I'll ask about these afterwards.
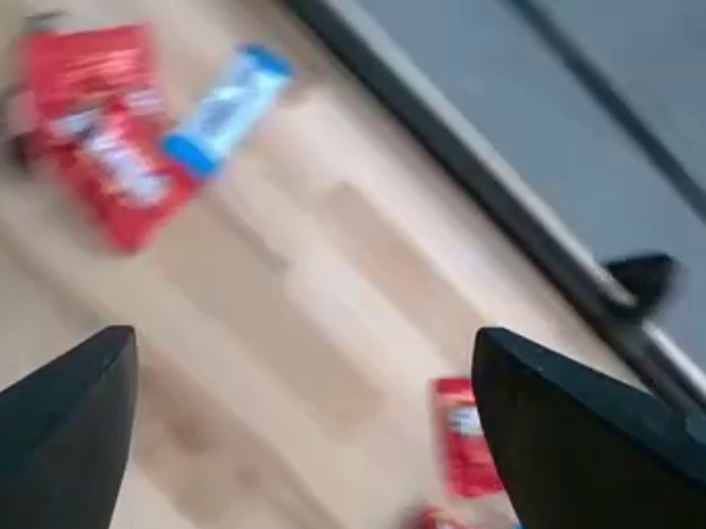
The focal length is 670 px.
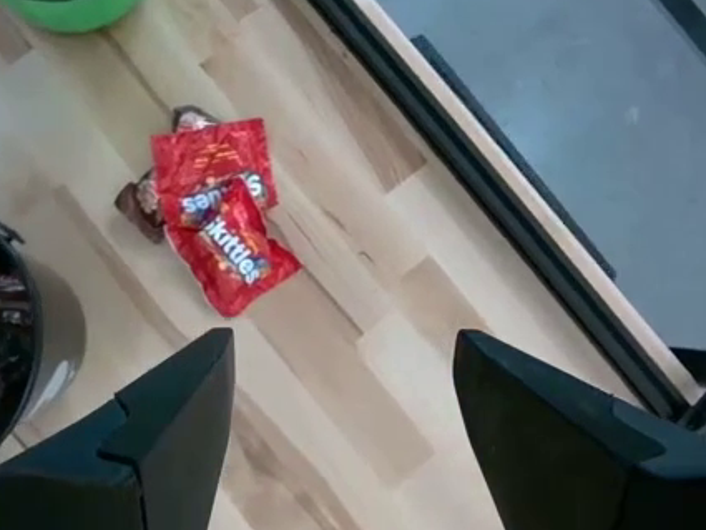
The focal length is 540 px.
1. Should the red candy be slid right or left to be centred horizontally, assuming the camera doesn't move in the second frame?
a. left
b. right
b
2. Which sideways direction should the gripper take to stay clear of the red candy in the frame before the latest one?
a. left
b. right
a
